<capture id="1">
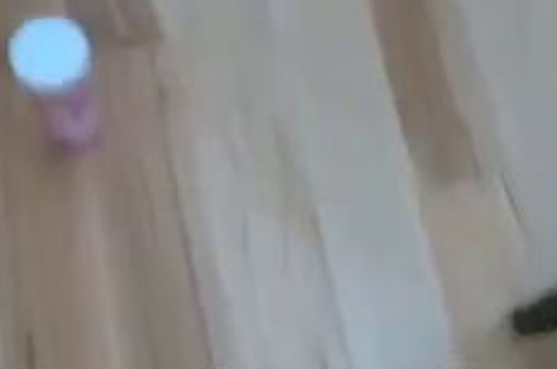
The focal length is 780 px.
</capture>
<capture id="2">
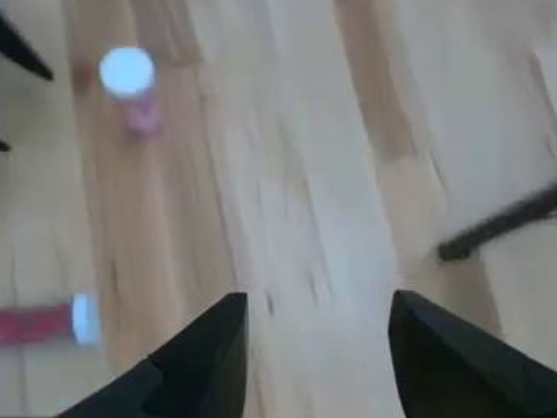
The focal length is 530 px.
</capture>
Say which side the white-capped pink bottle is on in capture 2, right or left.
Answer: left
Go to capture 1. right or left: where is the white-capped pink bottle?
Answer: left
